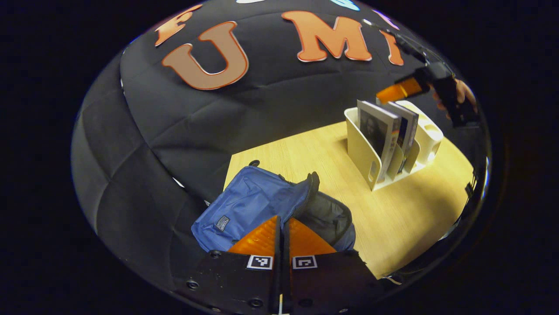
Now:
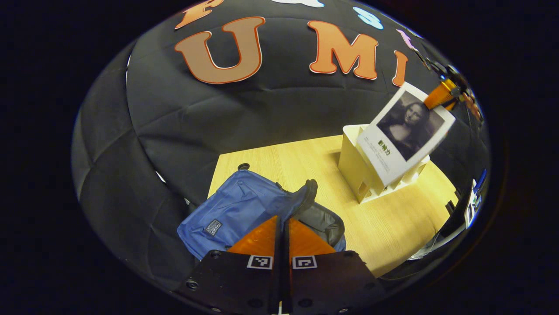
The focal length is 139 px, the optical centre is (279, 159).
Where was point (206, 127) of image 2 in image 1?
[213, 131]
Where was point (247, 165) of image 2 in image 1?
[257, 162]
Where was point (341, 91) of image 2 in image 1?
[338, 76]
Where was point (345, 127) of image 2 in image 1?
[346, 112]
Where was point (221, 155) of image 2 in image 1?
[233, 156]
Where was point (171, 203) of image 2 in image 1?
[191, 206]
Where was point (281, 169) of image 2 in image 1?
[290, 162]
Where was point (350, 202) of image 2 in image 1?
[361, 189]
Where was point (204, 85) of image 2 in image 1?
[201, 92]
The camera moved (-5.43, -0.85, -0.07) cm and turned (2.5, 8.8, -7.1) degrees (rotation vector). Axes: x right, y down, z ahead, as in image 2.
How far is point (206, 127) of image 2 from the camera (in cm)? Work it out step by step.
In image 1: (213, 131)
Lens distortion: too large to triangulate
Depth ~ 54.9 cm
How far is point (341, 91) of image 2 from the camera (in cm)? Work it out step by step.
In image 1: (338, 76)
Lens distortion: too large to triangulate
Depth ~ 50.6 cm
